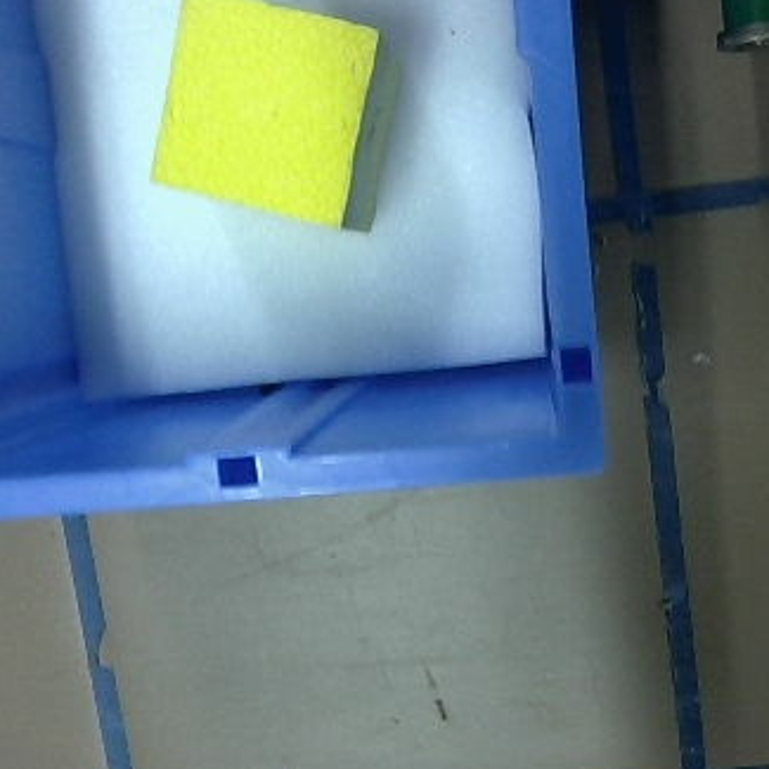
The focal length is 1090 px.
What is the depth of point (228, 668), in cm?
46.2
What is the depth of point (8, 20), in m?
0.374
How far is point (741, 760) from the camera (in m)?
0.465
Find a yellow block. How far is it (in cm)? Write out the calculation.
Pixel: (268, 98)
Opposite edges: (241, 202), (288, 9)
Size in pixels = √((288 − 241)² + (202 − 9)²) = 199 px
Physical size ≈ 6.0 cm
Depth = focal length × physical size / size in pixels = 1090 × 6.0 / 199 = 32.9 cm
